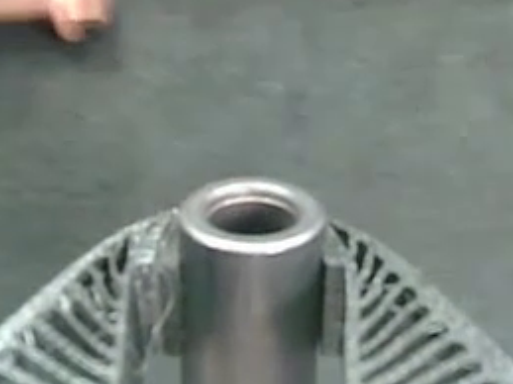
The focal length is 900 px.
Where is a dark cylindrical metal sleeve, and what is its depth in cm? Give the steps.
Pixel: (234, 341)
Edges: (183, 328), (319, 328)
Apparent size = 319 − 183 = 136 px
Physical size ≈ 1.8 cm
Distance = focal length × physical size / apparent size = 900 × 1.8 / 136 = 11.9 cm
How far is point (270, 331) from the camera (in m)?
0.118
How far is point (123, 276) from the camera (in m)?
0.111
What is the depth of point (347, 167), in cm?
20.9
